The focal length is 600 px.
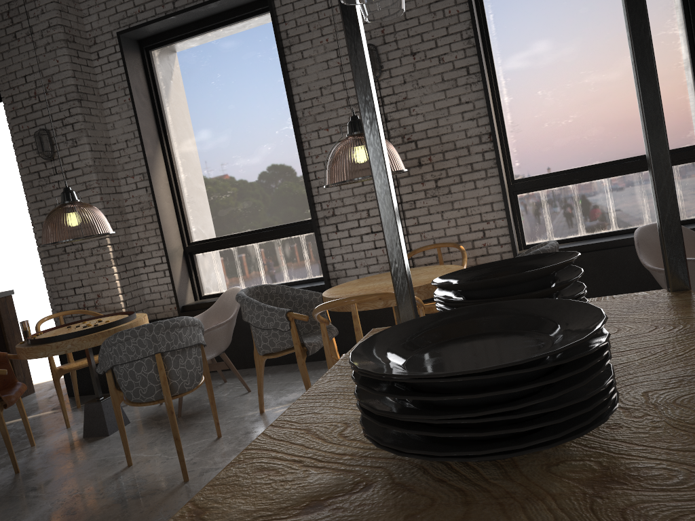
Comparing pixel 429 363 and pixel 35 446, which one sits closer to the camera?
pixel 429 363

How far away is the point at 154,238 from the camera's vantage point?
19.4 feet

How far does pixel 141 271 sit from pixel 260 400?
93.5 inches

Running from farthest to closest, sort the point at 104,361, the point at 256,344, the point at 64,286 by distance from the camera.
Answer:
1. the point at 64,286
2. the point at 256,344
3. the point at 104,361

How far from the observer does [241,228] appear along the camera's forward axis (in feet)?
19.4

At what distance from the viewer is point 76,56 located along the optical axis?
18.6 feet

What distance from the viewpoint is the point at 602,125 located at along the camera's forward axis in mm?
4791

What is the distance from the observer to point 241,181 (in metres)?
5.85

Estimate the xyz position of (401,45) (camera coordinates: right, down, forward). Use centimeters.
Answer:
(44, -165, 491)

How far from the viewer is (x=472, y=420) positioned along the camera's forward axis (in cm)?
59

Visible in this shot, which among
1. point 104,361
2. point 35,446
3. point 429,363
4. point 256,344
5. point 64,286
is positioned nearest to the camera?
point 429,363

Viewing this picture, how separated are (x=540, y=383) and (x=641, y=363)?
1.17 feet

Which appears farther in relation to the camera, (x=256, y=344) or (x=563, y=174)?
(x=563, y=174)

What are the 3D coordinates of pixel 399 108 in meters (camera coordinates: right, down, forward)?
(0.43, -1.15, 4.98)

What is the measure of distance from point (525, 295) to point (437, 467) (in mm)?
361

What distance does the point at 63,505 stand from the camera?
11.1 feet

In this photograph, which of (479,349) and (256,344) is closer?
(479,349)

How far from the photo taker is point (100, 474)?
3.73 m

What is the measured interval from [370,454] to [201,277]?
5.61m

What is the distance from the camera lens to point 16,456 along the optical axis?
4.44m

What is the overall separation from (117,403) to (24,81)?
3.63 metres

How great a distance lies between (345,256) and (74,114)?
9.36 ft

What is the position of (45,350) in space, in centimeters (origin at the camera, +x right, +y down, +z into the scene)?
(-207, 70, 412)
